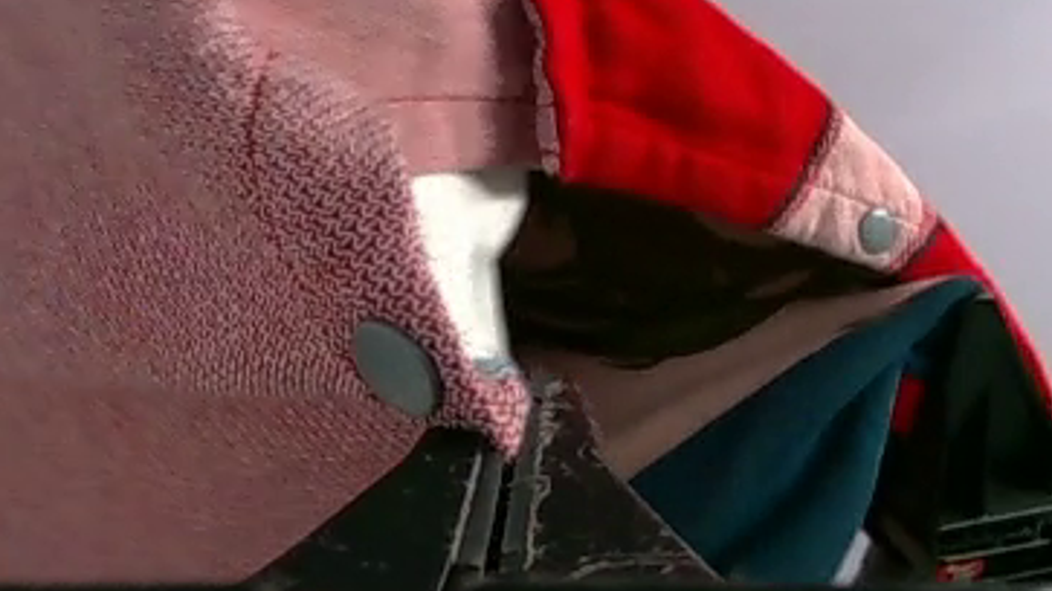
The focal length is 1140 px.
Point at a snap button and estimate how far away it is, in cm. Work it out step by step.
Position in the image: (392, 363)
Endpoints: (352, 346), (443, 391)
Size in the image = √((443 − 352)² + (391 − 346)²) = 102 px
Real size ≈ 1.1 cm
Distance from the camera = focal length × real size ÷ size in the image = 1140 × 1.1 ÷ 102 = 12.3 cm
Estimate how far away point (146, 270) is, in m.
0.134
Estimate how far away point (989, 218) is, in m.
0.824
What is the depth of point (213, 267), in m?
0.131
